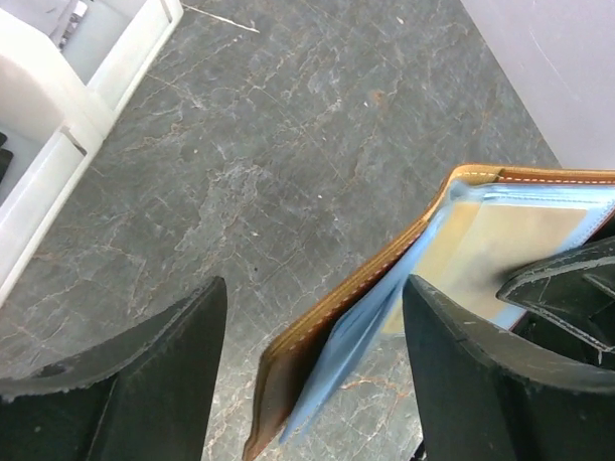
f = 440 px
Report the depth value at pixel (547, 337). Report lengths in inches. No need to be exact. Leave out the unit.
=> 17
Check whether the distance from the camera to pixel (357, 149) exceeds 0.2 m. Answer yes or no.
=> Yes.
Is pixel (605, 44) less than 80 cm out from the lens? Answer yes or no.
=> Yes.
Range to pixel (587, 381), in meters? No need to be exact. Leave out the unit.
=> 0.06
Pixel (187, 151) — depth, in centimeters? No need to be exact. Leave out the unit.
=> 32
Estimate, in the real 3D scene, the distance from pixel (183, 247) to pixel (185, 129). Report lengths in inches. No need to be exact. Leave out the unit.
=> 4
